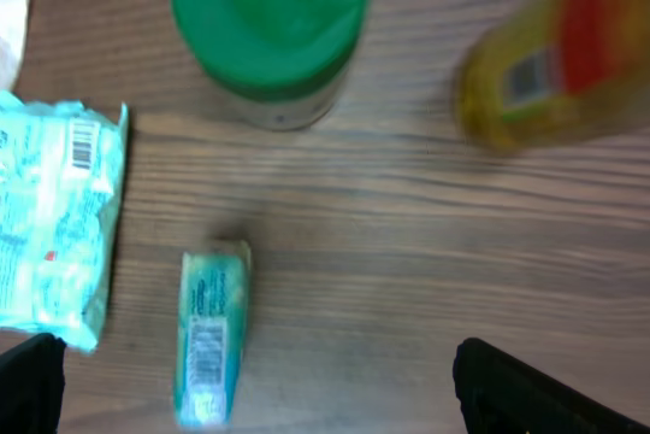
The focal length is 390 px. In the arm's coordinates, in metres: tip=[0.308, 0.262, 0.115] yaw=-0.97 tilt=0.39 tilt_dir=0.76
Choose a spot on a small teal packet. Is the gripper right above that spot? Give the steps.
Small teal packet: pixel (217, 267)
Spot straight below the gripper: (283, 270)
Gap right in the picture ≈ -0.026 m
Gap up in the picture ≈ 0.009 m
Picture right, in the arm's axes = (cos(yaw), sin(yaw)) = (cos(-0.97), sin(-0.97)) = (0.565, -0.825)
Picture up, in the arm's axes = (-sin(yaw), cos(yaw)) = (0.825, 0.565)
Move = gap right * picture right + gap up * picture up = -0.026 * (0.565, -0.825) + 0.009 * (0.825, 0.565) = (-0.007, 0.027) m
New position = tip + move = (0.308, 0.262) + (-0.007, 0.027) = (0.301, 0.289) m
Length of the move = sqrt((-0.007)^2 + 0.027^2) = 0.028 m
Lined up (within 0.02 m)? 0.028 >= 0.02, so no
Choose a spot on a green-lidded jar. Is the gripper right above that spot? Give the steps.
Green-lidded jar: pixel (273, 46)
Spot straight below the gripper: (283, 270)
Gap right in the picture ≈ -0.001 m
Gap up in the picture ≈ 0.088 m
Picture right, in the arm's axes = (cos(yaw), sin(yaw)) = (cos(-0.97), sin(-0.97)) = (0.565, -0.825)
Picture up, in the arm's axes = (-sin(yaw), cos(yaw)) = (0.825, 0.565)
Move = gap right * picture right + gap up * picture up = -0.001 * (0.565, -0.825) + 0.088 * (0.825, 0.565) = (0.072, 0.051) m
New position = tip + move = (0.308, 0.262) + (0.072, 0.051) = (0.380, 0.313) m
Length of the move = sqrt(0.072^2 + 0.051^2) = 0.088 m
Lined up (within 0.02 m)? 0.088 >= 0.02, so no
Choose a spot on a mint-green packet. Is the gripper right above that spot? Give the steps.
Mint-green packet: pixel (53, 151)
Spot straight below the gripper: (283, 270)
Gap right in the picture ≈ -0.119 m
Gap up in the picture ≈ 0.063 m
Picture right, in the arm's axes = (cos(yaw), sin(yaw)) = (cos(-0.97), sin(-0.97)) = (0.565, -0.825)
Picture up, in the arm's axes = (-sin(yaw), cos(yaw)) = (0.825, 0.565)
Move = gap right * picture right + gap up * picture up = -0.119 * (0.565, -0.825) + 0.063 * (0.825, 0.565) = (-0.015, 0.134) m
New position = tip + move = (0.308, 0.262) + (-0.015, 0.134) = (0.293, 0.396) m
Length of the move = sqrt((-0.015)^2 + 0.134^2) = 0.135 m
Lined up (within 0.02 m)? 0.135 >= 0.02, so no
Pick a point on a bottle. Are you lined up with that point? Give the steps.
Bottle: pixel (556, 84)
Spot straight below the gripper: (283, 270)
Gap right in the picture ≈ 0.094 m
Gap up in the picture ≈ 0.076 m
Picture right, in the arm's axes = (cos(yaw), sin(yaw)) = (cos(-0.97), sin(-0.97)) = (0.565, -0.825)
Picture up, in the arm's axes = (-sin(yaw), cos(yaw)) = (0.825, 0.565)
Move = gap right * picture right + gap up * picture up = 0.094 * (0.565, -0.825) + 0.076 * (0.825, 0.565) = (0.116, -0.035) m
New position = tip + move = (0.308, 0.262) + (0.116, -0.035) = (0.424, 0.227) m
Length of the move = sqrt(0.116^2 + (-0.035)^2) = 0.121 m
Lined up (within 0.02 m)? 0.121 >= 0.02, so no
